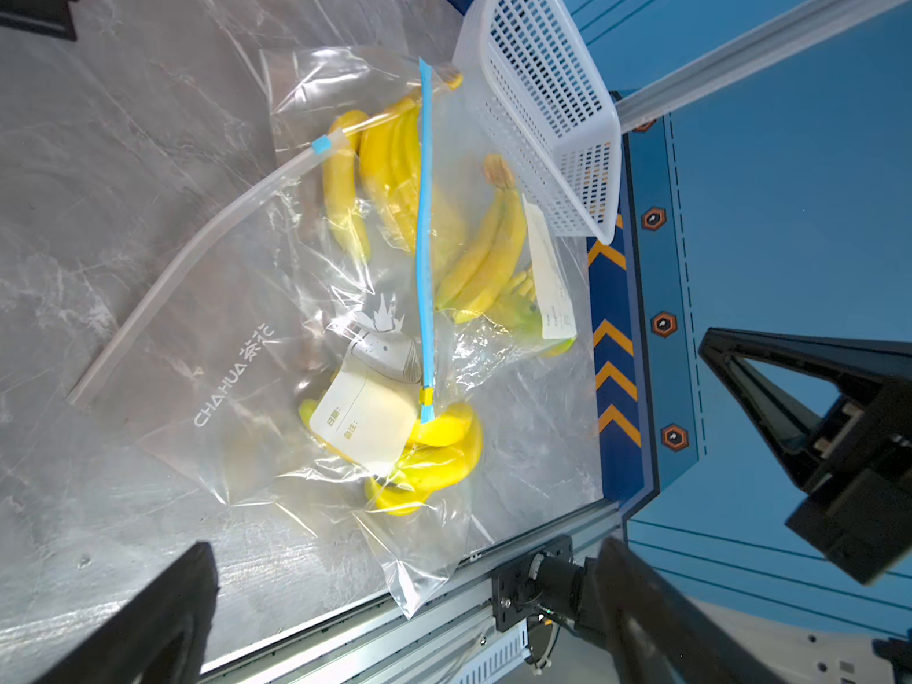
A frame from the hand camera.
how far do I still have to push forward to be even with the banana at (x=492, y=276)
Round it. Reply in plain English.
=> 31 cm.
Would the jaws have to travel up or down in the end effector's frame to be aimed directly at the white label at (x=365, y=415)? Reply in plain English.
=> You'd move down.
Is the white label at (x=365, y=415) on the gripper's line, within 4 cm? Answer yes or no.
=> No.
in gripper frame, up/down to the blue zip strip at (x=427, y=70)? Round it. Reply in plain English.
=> Just 13 cm up.
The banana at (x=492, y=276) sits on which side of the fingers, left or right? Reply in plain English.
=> The banana at (x=492, y=276)? right.
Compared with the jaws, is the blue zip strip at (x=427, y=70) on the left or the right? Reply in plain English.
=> Pretty sure it's right.
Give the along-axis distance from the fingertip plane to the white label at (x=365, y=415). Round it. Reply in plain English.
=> Around 17 cm to go.
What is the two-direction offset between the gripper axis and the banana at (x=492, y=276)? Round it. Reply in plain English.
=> Shift 8 cm right and 3 cm down.
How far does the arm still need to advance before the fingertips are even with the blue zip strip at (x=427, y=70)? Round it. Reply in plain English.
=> Estimated 29 cm.
